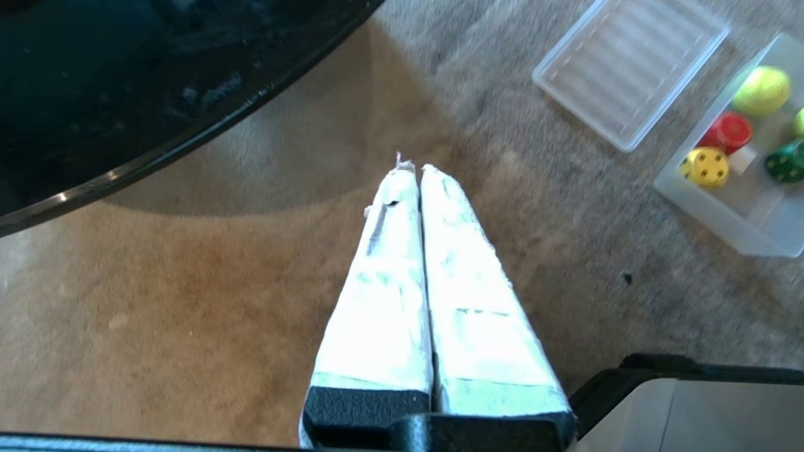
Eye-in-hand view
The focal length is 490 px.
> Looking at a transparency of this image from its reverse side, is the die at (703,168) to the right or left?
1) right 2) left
2)
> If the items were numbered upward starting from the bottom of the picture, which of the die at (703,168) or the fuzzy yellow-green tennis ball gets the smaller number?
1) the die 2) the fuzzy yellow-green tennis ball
1)
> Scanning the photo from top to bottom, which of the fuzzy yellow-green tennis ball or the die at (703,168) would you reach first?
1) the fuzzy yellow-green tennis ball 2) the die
1)
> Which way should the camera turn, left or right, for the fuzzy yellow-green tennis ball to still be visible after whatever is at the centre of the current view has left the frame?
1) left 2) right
2)
